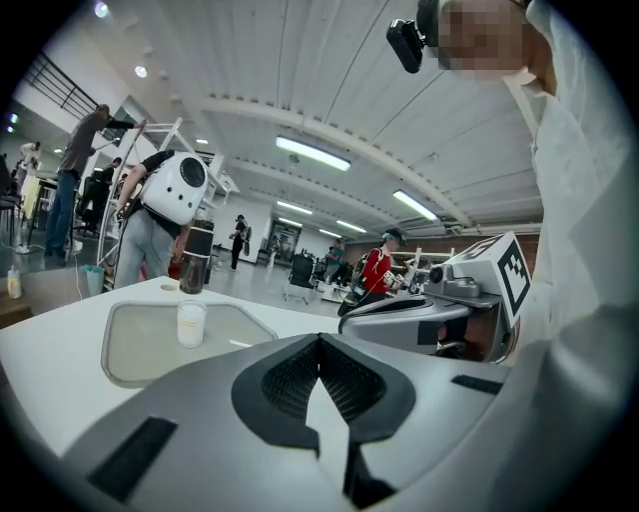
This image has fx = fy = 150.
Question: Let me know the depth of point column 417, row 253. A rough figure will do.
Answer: 3.6 m.

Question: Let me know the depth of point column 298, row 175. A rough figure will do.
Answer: 3.6 m.

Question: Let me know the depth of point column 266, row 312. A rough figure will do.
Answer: 0.5 m.

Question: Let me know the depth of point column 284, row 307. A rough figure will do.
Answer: 2.7 m.

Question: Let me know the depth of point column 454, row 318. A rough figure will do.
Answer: 0.1 m.

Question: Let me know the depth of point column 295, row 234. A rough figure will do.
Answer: 4.9 m.

